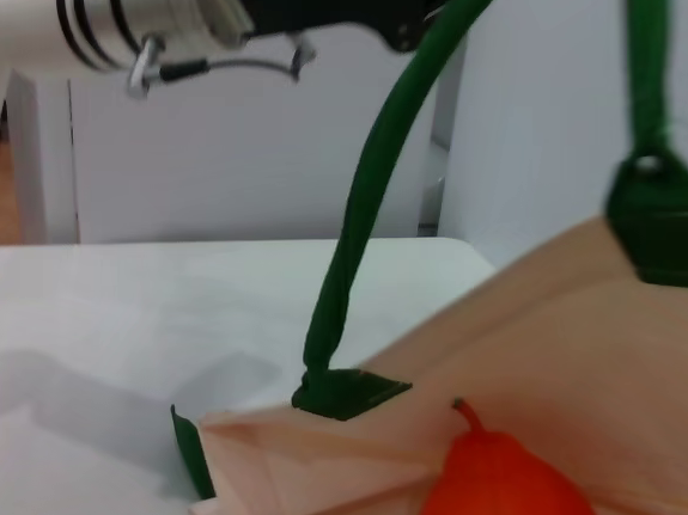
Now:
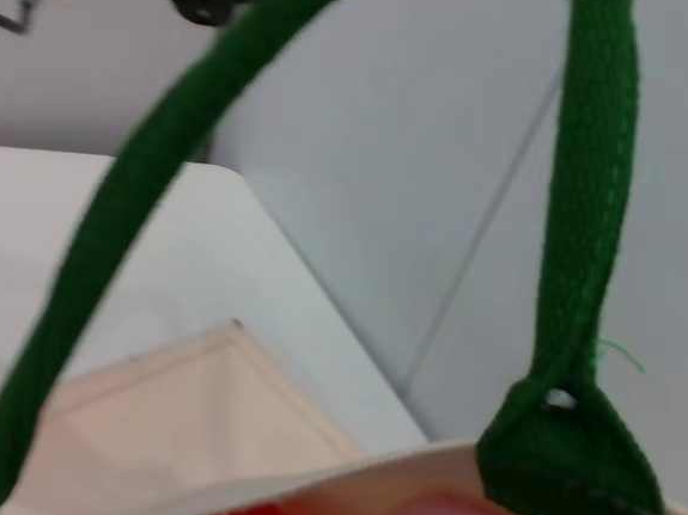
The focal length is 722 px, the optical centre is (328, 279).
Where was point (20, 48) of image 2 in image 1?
[293, 166]
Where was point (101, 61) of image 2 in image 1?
[350, 168]
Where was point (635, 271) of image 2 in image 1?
out of view
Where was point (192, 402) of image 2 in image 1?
hidden
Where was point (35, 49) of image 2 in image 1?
[303, 166]
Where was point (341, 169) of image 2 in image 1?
[559, 216]
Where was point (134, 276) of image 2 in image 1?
[395, 319]
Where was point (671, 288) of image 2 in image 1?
out of view
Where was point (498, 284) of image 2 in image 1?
out of view
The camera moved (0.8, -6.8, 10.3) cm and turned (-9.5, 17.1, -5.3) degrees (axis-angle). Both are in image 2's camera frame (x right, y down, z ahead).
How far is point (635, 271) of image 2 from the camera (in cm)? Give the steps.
In image 1: out of view, so can't triangulate
Estimated depth ≈ 33.5 cm
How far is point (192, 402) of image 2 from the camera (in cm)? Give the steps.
In image 1: hidden, so can't triangulate
Estimated depth ≈ 40.6 cm
